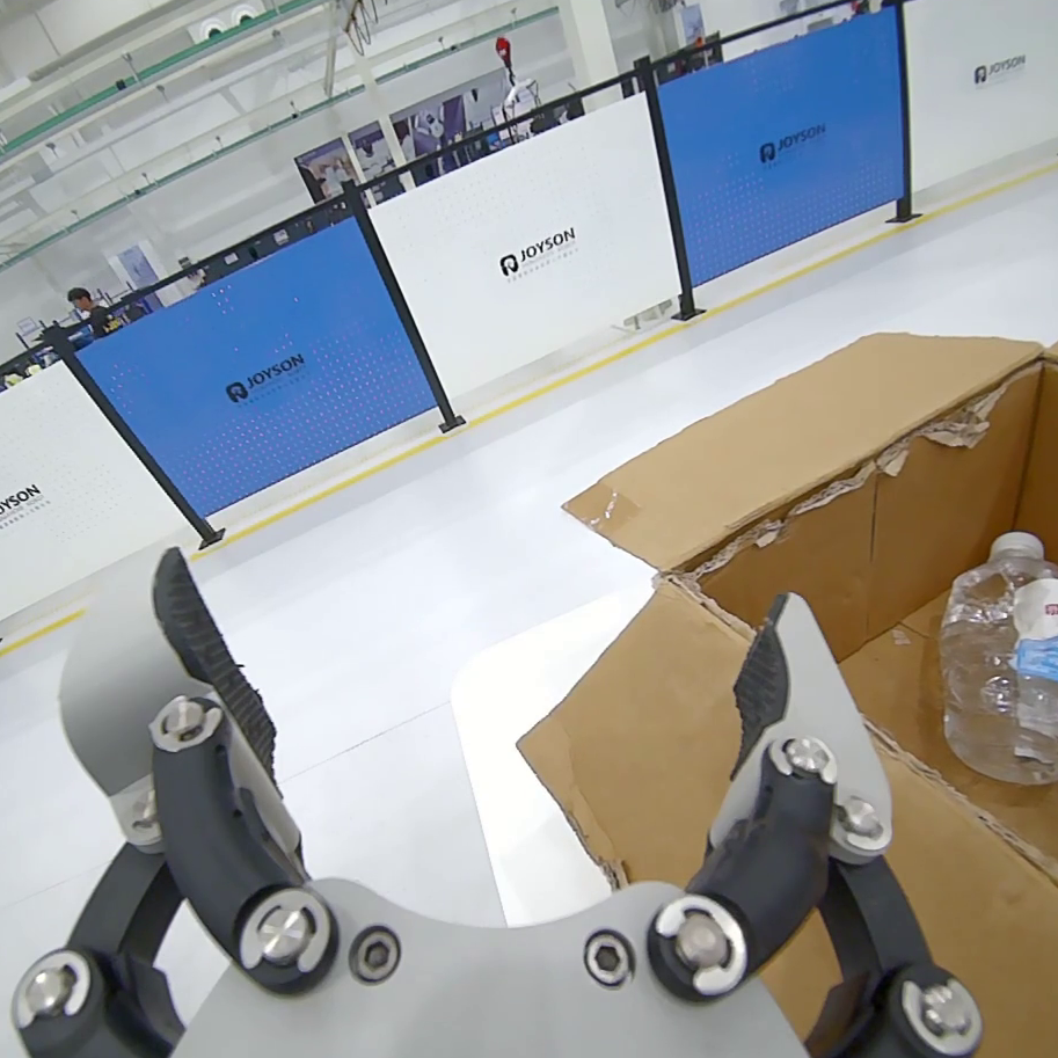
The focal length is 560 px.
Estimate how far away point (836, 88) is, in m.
2.55
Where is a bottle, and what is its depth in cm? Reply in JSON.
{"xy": [1020, 670], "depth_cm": 30.3}
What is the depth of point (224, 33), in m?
6.33
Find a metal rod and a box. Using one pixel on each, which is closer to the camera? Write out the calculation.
Metal rod: at (643, 66), depth ≈ 236.3 cm
Box: at (855, 500), depth ≈ 34.8 cm
Compare the depths: 34.8 < 236.3
Closer: box
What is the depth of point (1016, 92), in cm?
272.3
